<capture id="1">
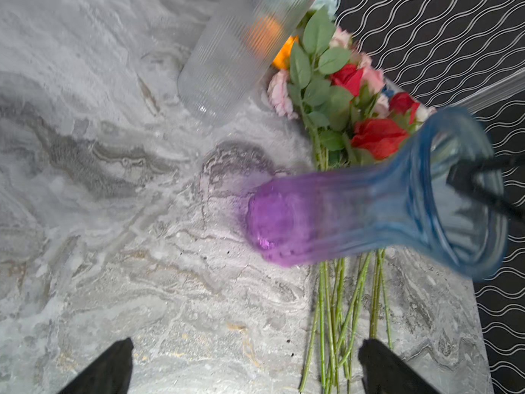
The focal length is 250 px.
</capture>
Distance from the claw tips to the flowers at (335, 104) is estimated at 0.375 meters.
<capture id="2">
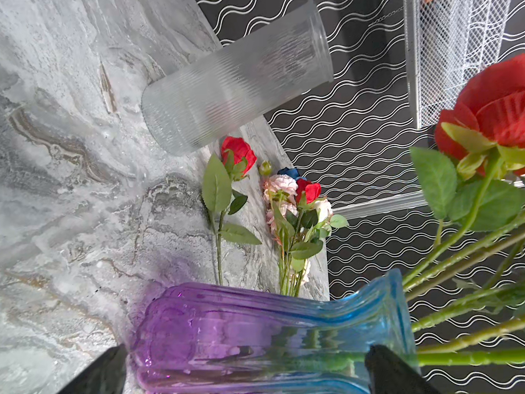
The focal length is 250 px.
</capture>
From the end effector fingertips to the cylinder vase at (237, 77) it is 0.234 meters.
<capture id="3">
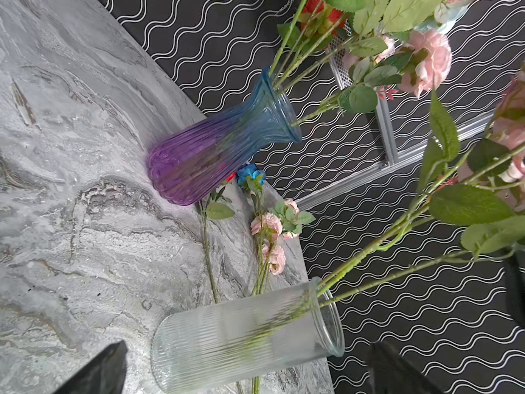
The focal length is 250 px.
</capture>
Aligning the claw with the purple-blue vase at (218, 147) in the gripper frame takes 0.037 meters left and 0.003 meters up.
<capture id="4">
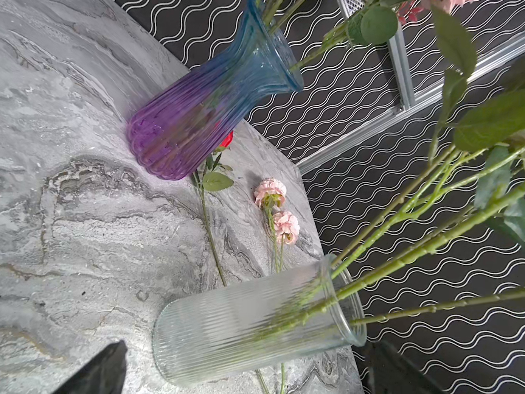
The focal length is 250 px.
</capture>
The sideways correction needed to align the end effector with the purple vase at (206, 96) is 0.044 meters left.
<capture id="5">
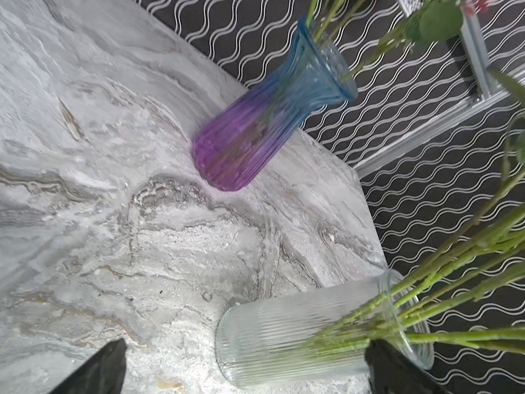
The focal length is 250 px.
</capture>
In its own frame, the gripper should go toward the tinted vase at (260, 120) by 0.019 meters right and 0.041 meters up.
